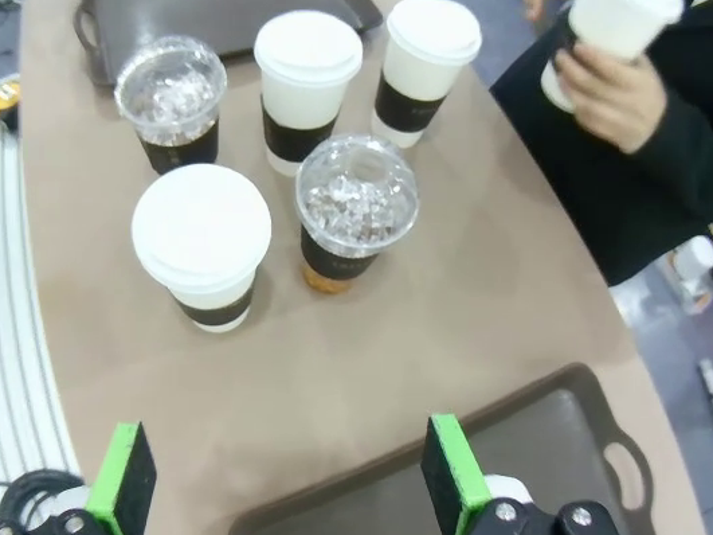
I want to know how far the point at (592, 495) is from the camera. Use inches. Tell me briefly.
14.9 inches, roughly.
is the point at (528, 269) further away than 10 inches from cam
yes
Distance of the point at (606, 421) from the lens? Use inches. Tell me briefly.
That's 15.9 inches.
